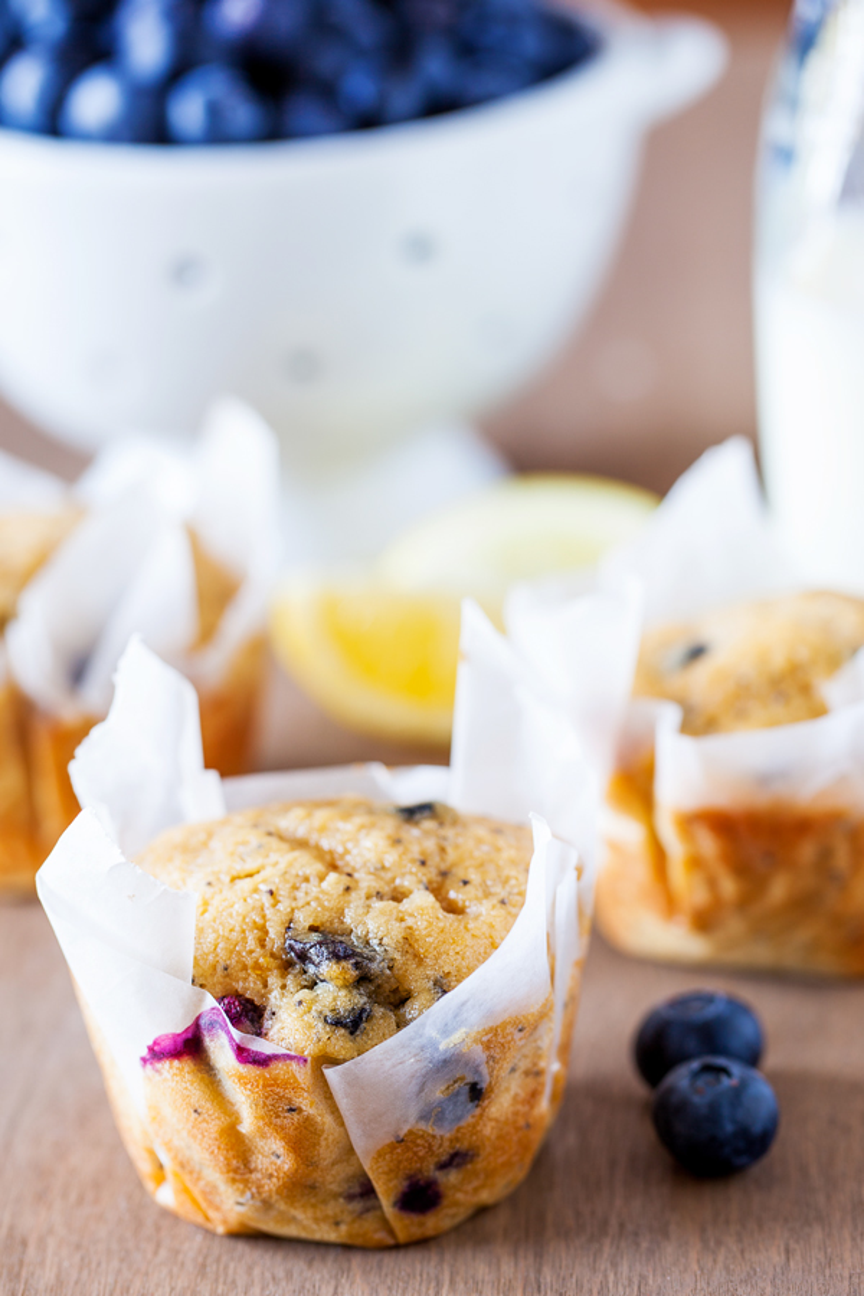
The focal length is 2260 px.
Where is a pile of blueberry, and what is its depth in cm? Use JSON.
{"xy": [707, 1082], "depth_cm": 30.0}
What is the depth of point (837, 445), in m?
0.398
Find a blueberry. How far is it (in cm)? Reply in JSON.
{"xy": [696, 1033], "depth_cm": 31.3}
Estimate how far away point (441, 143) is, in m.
0.402
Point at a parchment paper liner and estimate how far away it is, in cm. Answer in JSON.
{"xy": [412, 1080], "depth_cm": 27.6}
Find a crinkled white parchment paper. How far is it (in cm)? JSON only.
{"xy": [176, 788], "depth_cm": 31.3}
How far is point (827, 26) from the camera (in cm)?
38.8
